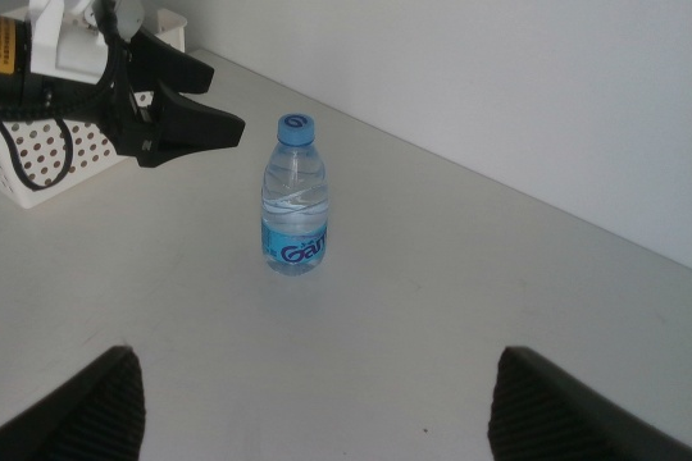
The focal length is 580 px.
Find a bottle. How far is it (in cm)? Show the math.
Location: (295, 192)
Opposite edges: (261, 193), (328, 195)
Apparent size = sqrt((328 - 261)^2 + (195 - 193)^2) = 67 px
Physical size: about 6.1 cm
Depth = focal length * physical size / apparent size = 580 * 6.1 / 67 = 52.8 cm
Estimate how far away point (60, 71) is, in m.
0.342
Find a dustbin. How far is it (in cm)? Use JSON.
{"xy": [35, 167], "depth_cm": 62.0}
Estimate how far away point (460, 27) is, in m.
0.631
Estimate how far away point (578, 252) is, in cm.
62.1
